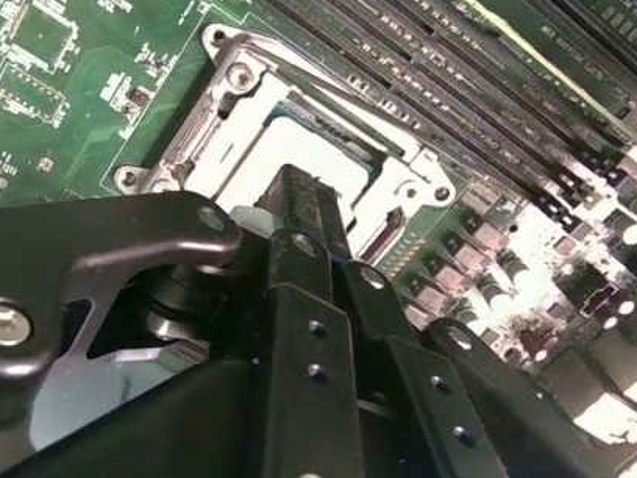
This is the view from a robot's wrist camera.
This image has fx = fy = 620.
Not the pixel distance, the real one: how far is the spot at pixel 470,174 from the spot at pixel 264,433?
17.4 centimeters
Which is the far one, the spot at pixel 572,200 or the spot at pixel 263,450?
the spot at pixel 572,200
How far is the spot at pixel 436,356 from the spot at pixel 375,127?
12.3 centimeters
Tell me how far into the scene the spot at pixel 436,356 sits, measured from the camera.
10.3 centimeters
